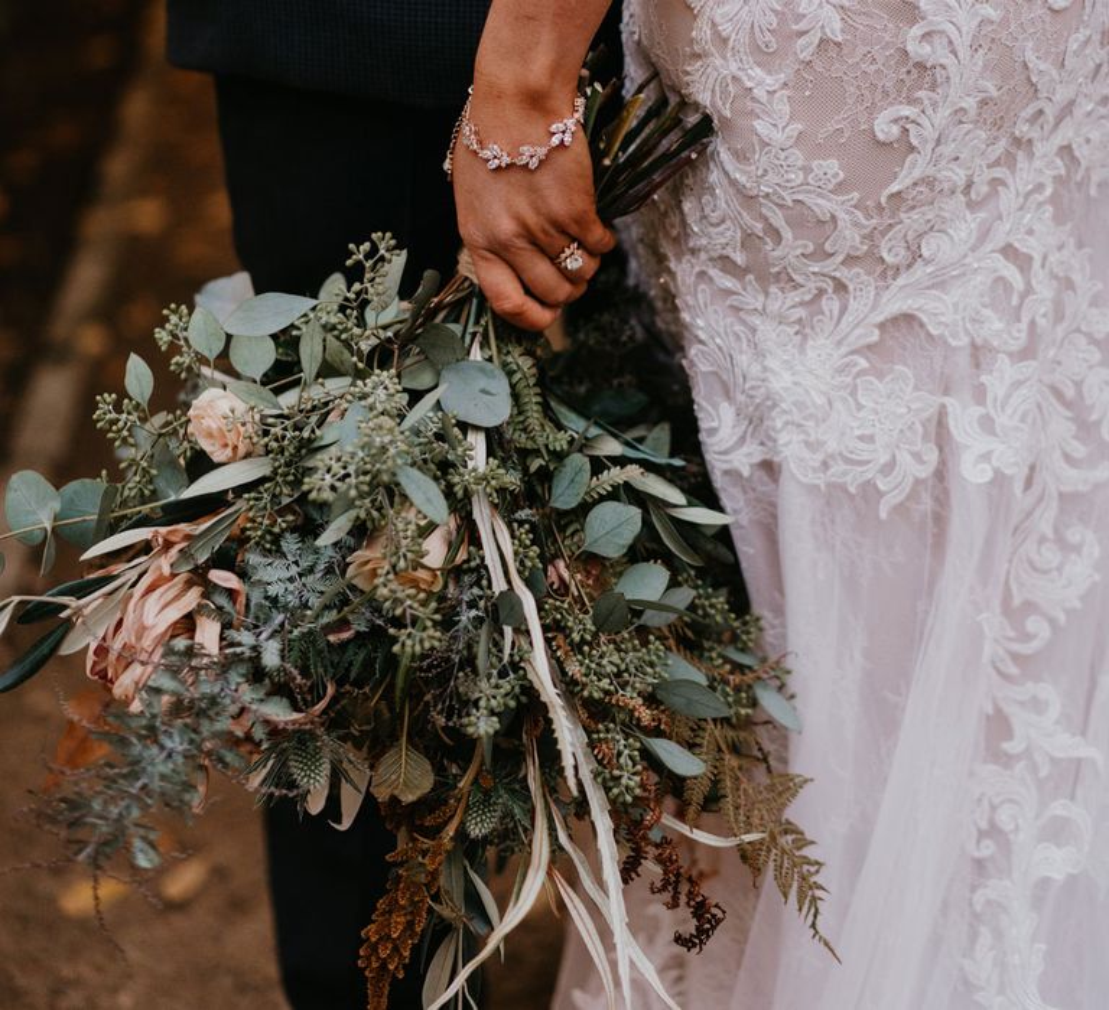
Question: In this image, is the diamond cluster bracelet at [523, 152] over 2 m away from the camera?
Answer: No

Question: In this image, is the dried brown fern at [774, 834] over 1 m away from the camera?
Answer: No

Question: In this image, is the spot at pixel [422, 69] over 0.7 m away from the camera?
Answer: Yes

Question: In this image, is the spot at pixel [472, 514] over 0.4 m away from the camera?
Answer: Yes

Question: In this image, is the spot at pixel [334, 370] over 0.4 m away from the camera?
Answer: Yes

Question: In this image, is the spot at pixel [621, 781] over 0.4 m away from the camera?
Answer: Yes

